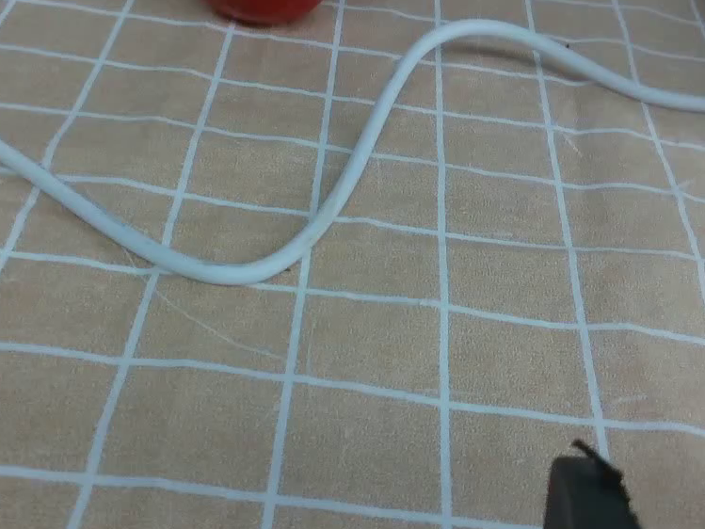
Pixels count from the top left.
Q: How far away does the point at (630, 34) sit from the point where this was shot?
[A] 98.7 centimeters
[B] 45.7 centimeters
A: B
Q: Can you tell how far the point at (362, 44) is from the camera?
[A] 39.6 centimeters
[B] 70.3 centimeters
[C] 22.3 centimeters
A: A
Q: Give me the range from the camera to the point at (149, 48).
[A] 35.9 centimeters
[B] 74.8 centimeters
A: A
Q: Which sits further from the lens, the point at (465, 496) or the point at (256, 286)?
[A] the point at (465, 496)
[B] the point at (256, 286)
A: B
